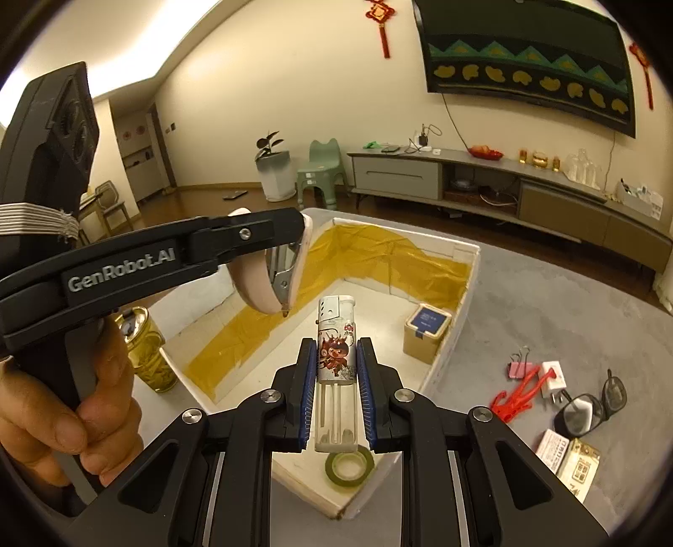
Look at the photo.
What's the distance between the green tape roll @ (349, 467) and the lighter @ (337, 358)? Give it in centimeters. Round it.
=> 18
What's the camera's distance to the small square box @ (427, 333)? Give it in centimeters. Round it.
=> 27
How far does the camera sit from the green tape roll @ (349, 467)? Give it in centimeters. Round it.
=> 21
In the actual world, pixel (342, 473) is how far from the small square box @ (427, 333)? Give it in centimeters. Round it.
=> 18
